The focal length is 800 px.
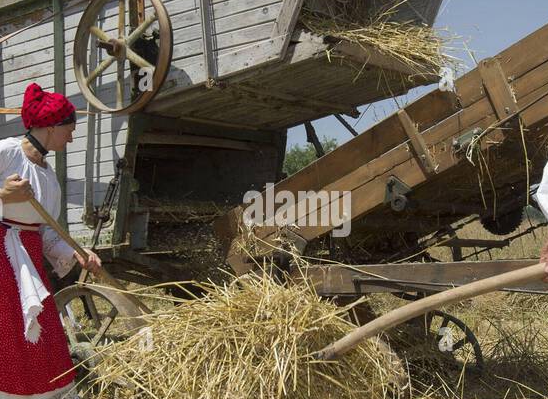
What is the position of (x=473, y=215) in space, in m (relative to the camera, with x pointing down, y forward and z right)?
(0.10, 5.09, 1.27)

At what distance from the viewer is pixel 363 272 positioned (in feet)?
13.0

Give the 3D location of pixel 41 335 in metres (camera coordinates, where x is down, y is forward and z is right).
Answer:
(0.68, 4.00, -1.16)

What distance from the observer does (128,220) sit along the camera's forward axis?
4937 millimetres

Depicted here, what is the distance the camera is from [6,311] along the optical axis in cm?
389

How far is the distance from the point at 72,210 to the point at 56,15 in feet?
3.99

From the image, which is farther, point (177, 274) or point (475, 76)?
point (177, 274)

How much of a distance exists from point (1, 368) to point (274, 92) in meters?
2.10

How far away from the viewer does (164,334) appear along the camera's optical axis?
2806 mm

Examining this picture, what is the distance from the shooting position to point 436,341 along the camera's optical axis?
197 inches

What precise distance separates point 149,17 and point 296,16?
0.97 m

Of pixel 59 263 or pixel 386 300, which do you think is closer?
pixel 59 263

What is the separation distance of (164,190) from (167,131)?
0.98 m

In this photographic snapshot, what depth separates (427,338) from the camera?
5.04 meters

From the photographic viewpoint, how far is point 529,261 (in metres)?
3.55

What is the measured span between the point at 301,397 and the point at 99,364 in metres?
0.96

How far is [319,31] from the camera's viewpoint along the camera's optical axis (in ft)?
14.1

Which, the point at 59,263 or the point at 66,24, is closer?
the point at 59,263

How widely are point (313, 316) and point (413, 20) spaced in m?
2.65

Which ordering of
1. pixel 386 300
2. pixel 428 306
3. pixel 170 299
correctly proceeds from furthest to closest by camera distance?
pixel 386 300
pixel 170 299
pixel 428 306

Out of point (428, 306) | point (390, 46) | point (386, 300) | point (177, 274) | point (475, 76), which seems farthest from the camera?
point (386, 300)

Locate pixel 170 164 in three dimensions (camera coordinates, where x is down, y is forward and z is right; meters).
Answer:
(-0.25, 5.92, -0.75)

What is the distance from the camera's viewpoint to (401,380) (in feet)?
13.5
